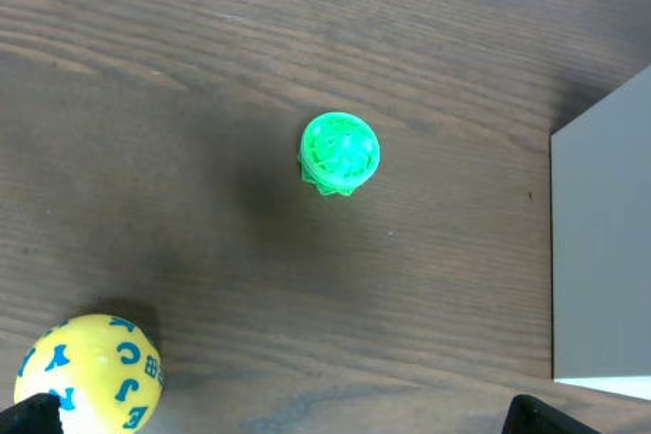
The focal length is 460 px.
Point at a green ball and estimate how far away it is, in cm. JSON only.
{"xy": [337, 151], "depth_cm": 29.0}
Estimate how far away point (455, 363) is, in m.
0.29
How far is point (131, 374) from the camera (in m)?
0.21
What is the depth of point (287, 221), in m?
0.30
